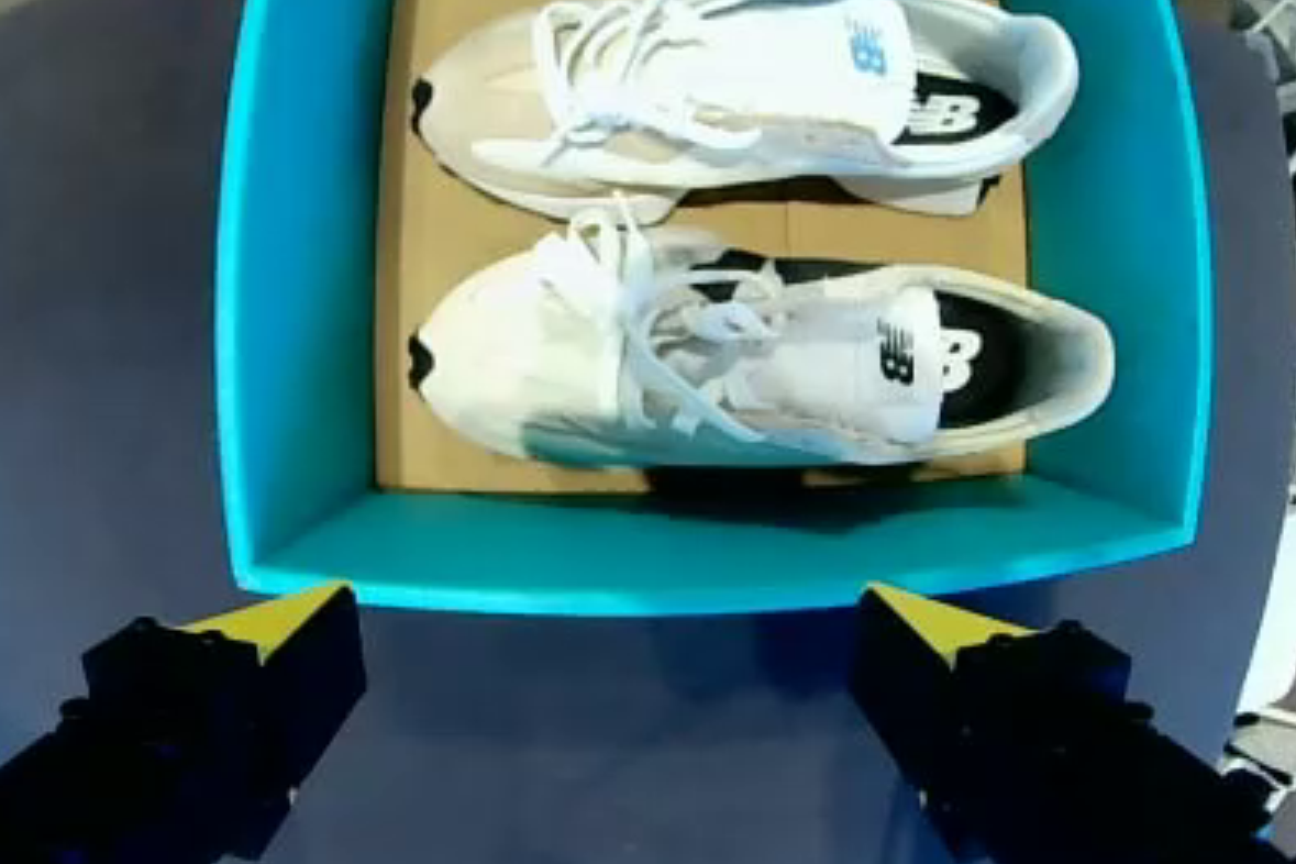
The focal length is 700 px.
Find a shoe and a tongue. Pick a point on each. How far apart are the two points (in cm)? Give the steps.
Shoe: at (832, 67), depth: about 23.6 cm
Tongue: at (852, 364), depth: about 23.1 cm
Gap in the image plane: about 11.0 cm
Depth gap = 23.6 - 23.1 = 0.5 cm
Straight-line distance = sqrt(gap in the image plane^2 + depth gap^2) = sqrt(11.0^2 + 0.5^2) = 11.0 cm
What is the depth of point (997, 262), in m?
0.339
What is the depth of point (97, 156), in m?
0.340
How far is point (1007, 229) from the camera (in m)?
0.339
